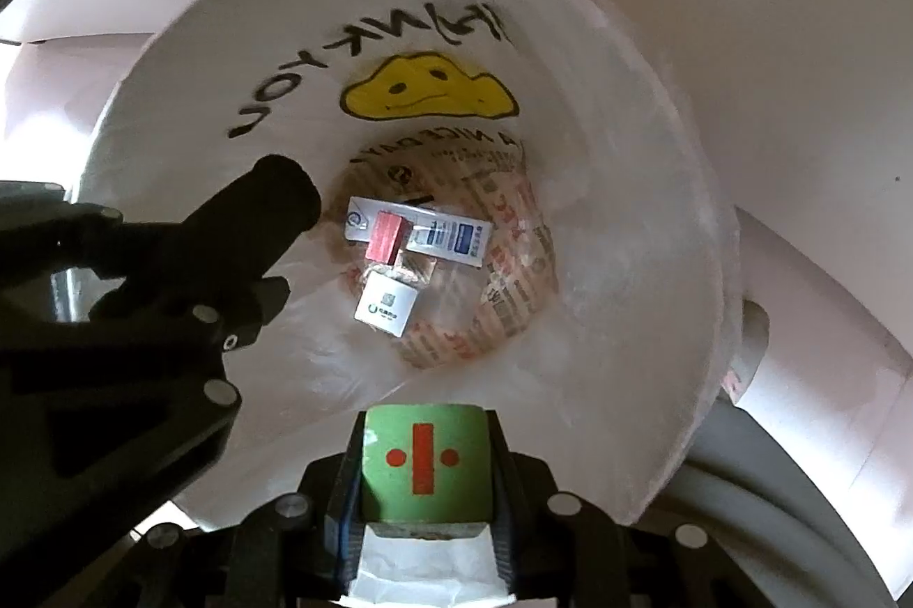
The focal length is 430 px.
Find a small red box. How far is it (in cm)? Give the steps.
Pixel: (387, 235)
Endpoints: (381, 263), (395, 214)
Size in the image = sqrt((395 - 381)^2 + (263 - 214)^2) = 51 px
Actual size ≈ 4.0 cm
Depth = focal length * actual size / size in the image = 430 * 4.0 / 51 = 33.7 cm
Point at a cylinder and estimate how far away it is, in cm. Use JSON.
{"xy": [284, 201], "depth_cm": 12.9}
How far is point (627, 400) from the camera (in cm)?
14.0
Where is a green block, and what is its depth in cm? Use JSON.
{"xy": [427, 466], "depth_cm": 9.1}
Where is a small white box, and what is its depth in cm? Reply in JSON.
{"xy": [387, 306], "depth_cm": 34.8}
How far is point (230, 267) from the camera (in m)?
0.113
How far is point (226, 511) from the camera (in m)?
0.164
